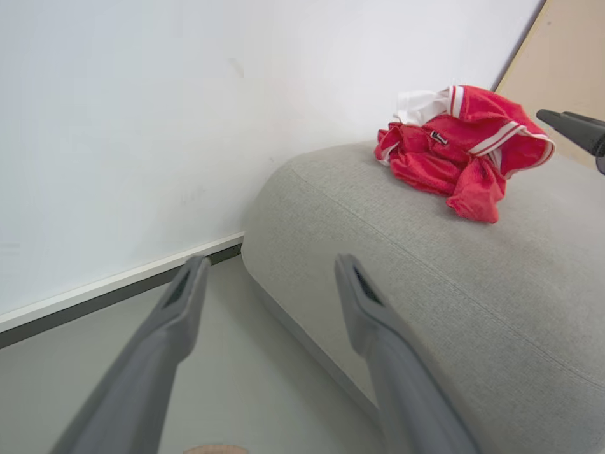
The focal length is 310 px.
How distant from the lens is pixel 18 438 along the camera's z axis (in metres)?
0.357

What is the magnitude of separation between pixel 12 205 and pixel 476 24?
126.0cm

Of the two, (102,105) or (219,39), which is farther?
(219,39)

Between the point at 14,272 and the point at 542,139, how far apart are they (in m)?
0.753

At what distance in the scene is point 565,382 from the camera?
0.331 metres

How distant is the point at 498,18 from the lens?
1101 mm

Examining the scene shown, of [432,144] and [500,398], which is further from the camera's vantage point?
[432,144]

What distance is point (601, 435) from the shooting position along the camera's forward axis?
1.059 ft

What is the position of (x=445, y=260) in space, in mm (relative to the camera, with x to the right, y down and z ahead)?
(176, 42, 406)

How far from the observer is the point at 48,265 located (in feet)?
1.437

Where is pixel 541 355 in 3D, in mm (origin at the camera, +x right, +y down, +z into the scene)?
(251, 136, 343)

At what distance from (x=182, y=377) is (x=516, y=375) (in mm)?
475

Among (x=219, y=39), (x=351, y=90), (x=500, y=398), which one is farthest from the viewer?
(x=351, y=90)

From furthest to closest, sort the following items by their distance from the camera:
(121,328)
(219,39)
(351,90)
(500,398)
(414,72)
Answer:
1. (414,72)
2. (351,90)
3. (121,328)
4. (219,39)
5. (500,398)

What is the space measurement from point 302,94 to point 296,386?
57.2 centimetres

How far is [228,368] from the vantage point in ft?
1.793

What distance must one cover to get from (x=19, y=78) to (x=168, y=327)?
1.317 ft

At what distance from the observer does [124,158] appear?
0.440 m

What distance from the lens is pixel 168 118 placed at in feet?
1.506

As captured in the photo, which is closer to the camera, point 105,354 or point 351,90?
point 105,354

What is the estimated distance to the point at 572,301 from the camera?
1.261 ft

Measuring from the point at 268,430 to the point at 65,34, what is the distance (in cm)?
60.9

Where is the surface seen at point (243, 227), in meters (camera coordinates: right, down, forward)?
(-0.149, 0.000, 0.767)
